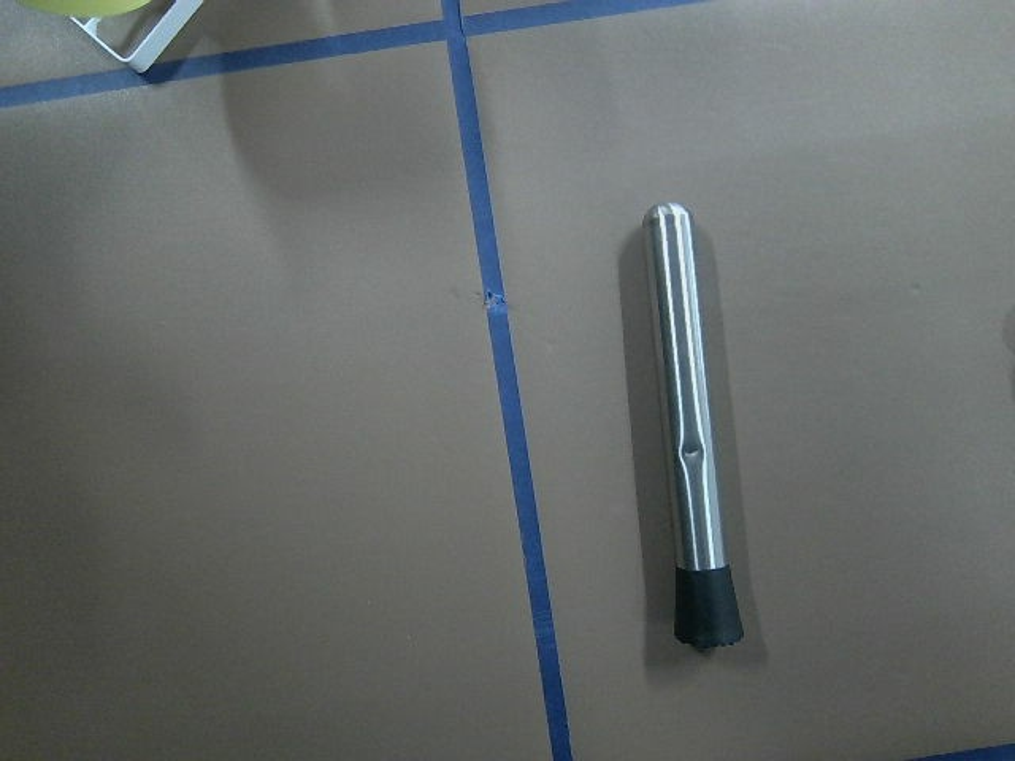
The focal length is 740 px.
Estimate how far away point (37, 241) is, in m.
0.36
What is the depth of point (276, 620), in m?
0.36
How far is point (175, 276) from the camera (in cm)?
36.0
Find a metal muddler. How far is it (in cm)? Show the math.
Position in the image: (706, 598)
Edges: (676, 205), (709, 648)
Apparent size = √((709 - 676)² + (648 - 205)²) = 444 px
Physical size ≈ 20.6 cm
Distance from the camera = focal length × physical size / apparent size = 740 × 20.6 / 444 = 34.3 cm
